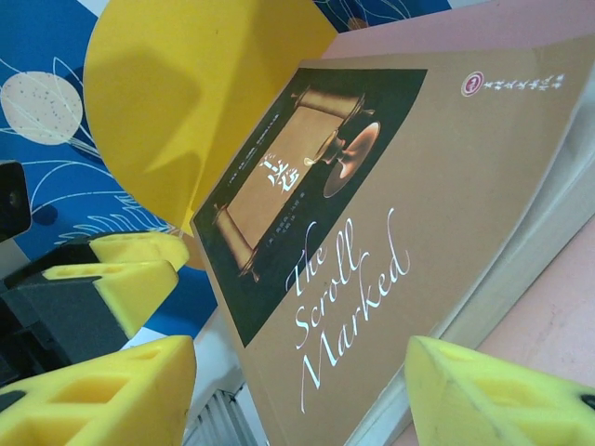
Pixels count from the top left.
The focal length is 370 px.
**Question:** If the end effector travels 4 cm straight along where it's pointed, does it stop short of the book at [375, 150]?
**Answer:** Yes

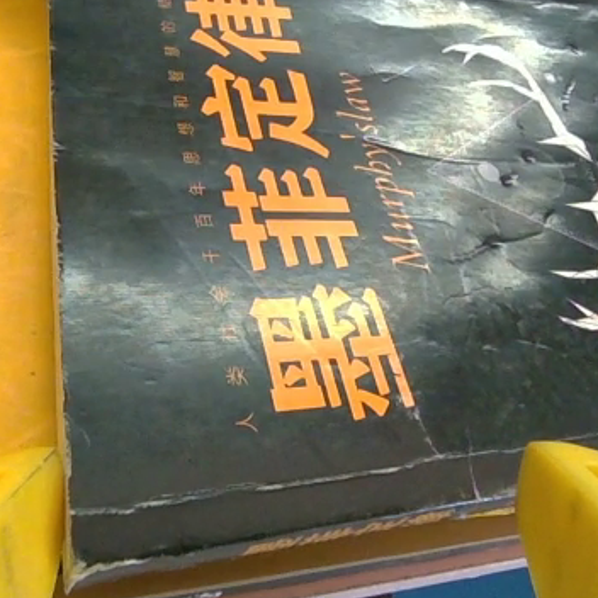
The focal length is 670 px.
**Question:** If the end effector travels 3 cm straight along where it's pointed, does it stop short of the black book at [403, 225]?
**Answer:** Yes

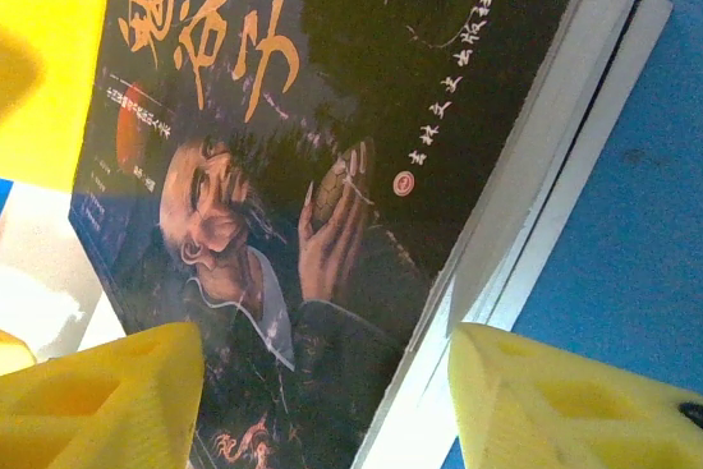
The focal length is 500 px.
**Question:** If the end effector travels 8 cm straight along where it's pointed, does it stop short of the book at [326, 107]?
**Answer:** No

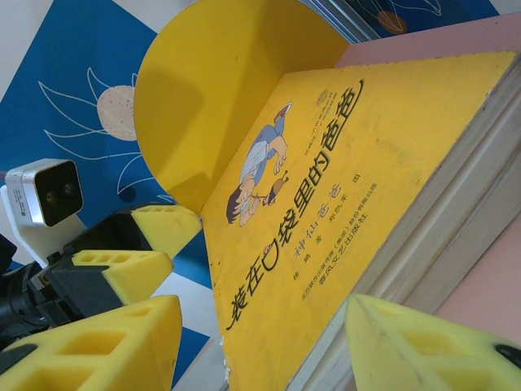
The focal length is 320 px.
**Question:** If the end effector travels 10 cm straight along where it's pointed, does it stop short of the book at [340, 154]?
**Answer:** No

